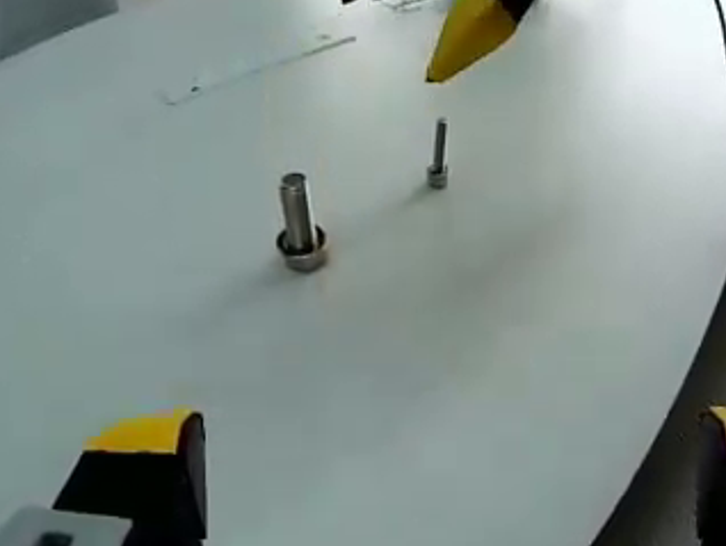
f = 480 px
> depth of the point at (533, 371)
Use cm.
About 26.3 centimetres from the camera.
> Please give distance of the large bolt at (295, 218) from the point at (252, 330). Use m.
Roughly 0.075 metres in a straight line.
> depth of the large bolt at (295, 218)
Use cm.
The large bolt at (295, 218) sits about 30.0 centimetres away.
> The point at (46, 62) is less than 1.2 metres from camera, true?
Yes.
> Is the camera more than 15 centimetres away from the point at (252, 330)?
Yes.
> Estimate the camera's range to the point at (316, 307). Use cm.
Close to 30.4 centimetres.
